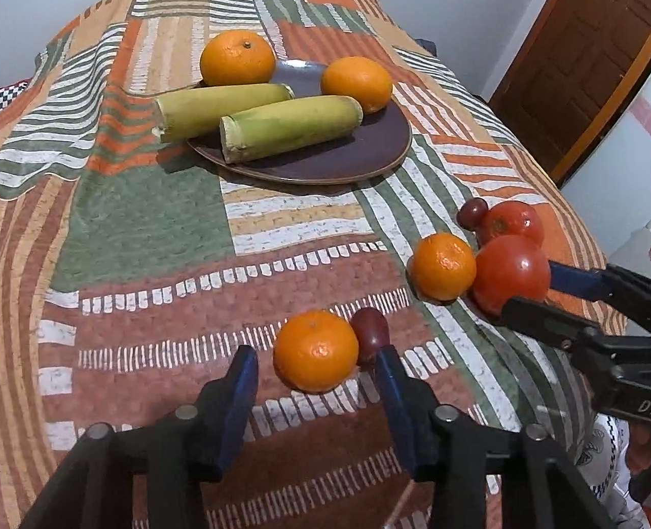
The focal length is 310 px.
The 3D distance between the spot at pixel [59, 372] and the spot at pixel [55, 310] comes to 3.5 cm.
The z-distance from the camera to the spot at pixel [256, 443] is 10.3 cm.
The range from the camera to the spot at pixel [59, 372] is 9.3 cm.
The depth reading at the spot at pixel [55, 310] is 11.0 cm.
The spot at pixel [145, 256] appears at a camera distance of 14.8 cm.
